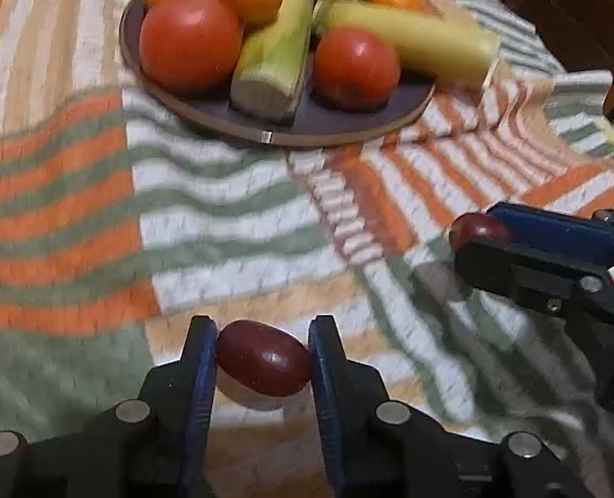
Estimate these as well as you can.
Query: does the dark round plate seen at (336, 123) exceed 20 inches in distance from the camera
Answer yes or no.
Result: no
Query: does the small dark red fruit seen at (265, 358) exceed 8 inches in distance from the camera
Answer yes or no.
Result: no
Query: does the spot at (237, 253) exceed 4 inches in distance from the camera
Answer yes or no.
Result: yes
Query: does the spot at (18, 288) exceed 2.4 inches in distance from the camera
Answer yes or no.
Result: yes
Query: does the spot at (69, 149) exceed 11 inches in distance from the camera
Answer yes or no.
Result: no
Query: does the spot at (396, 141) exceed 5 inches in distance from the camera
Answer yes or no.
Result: yes
